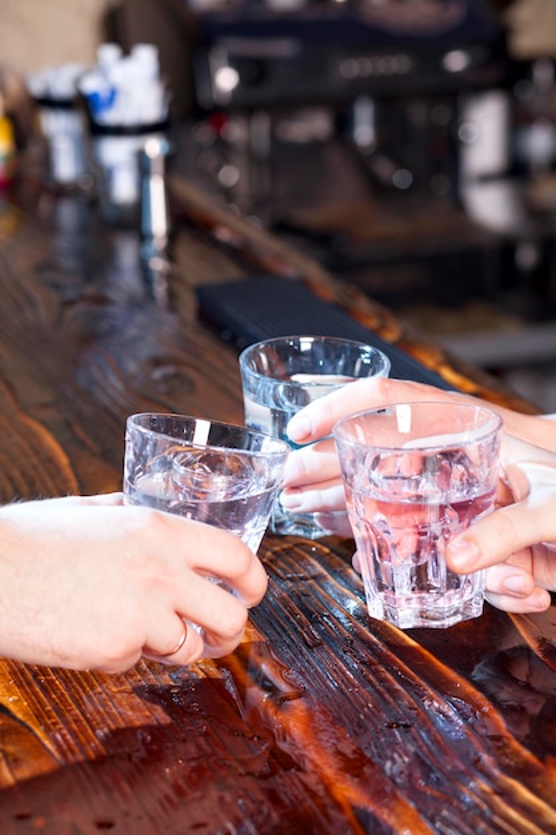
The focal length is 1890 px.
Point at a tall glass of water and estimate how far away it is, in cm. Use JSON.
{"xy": [295, 387], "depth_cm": 85.5}
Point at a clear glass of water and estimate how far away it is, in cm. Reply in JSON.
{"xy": [419, 506], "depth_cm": 75.7}
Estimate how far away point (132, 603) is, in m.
0.719
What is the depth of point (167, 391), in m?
1.071
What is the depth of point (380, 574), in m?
0.779
